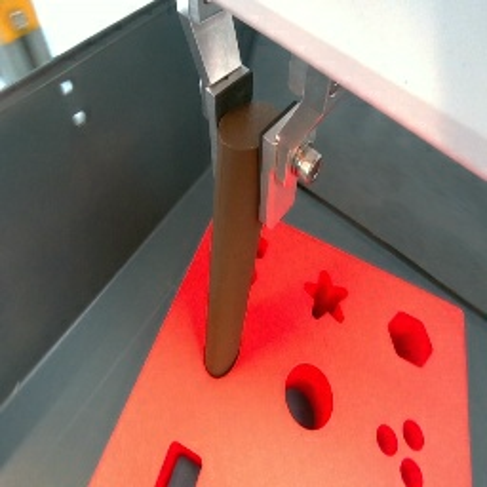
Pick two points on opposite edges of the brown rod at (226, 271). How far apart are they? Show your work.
True span ≈ 14.4 cm
Endpoints: (213, 375), (249, 105)
Span in pixels = √((249 - 213)² + (375 - 105)²) = 272 px
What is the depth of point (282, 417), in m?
0.206
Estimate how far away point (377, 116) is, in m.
0.328
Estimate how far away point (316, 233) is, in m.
0.343
